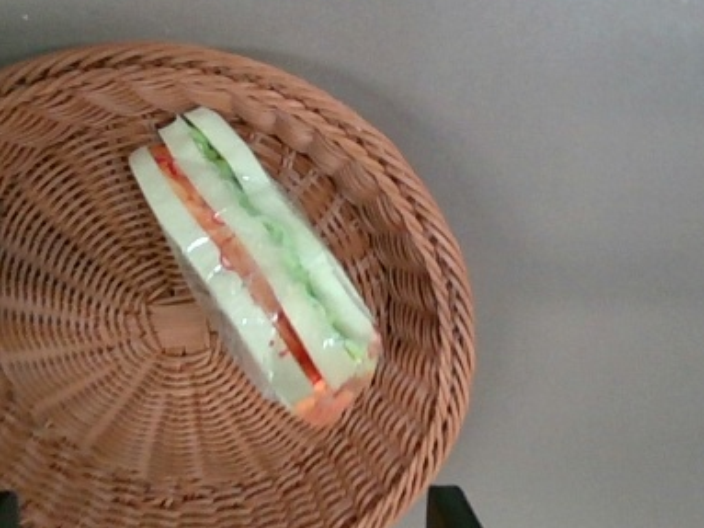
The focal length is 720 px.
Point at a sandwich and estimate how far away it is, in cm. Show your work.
Pixel: (302, 332)
Opposite edges: (213, 302), (310, 226)
Apparent size = sqrt((310 - 213)^2 + (302 - 226)^2) = 123 px
Physical size: about 4.9 cm
Depth = focal length * physical size / apparent size = 720 * 4.9 / 123 = 28.7 cm
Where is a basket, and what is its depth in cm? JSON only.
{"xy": [45, 359], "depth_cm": 38.5}
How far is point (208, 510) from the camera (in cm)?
39.9
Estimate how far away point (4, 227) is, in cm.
36.4
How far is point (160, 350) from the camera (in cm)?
37.9
